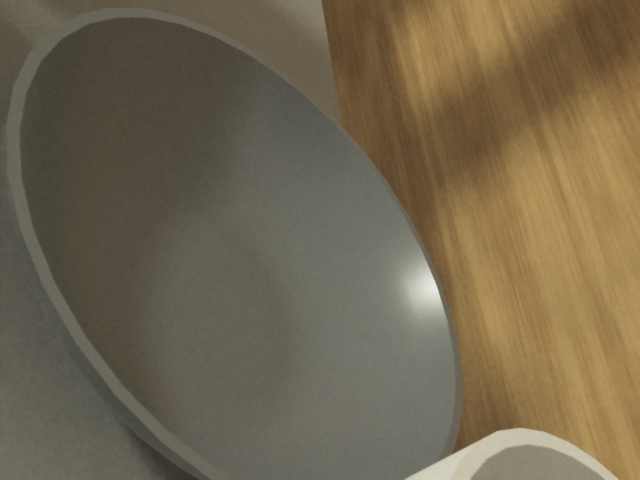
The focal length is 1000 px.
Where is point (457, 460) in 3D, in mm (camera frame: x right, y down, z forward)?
(21, 34, 155)

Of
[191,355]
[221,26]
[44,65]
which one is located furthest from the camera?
[221,26]

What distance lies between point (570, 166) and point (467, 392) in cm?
14.1

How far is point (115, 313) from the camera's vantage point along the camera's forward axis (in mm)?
235

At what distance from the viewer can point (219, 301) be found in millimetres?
264

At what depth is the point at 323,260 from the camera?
29.7 cm

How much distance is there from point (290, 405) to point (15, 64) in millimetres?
115

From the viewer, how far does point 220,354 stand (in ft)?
0.832

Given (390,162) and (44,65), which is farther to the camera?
(390,162)

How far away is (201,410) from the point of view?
0.782ft

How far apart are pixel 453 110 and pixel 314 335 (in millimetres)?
403

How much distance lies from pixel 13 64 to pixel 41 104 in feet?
0.136

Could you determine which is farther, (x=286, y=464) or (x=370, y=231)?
(x=370, y=231)

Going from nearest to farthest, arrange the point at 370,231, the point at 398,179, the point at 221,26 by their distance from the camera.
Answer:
the point at 370,231 < the point at 221,26 < the point at 398,179

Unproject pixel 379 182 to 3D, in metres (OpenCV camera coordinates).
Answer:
(0.018, -0.017, 0.303)

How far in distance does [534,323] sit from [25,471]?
38.6 cm

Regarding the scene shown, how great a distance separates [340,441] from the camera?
25.6 centimetres

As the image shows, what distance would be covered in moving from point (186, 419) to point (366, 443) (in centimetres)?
5.0

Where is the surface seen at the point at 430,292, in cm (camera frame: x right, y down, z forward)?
(3.2, 1.5, 29.2)

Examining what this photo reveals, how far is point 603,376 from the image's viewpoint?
0.499 metres

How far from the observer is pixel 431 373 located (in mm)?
277

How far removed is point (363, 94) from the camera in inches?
29.27
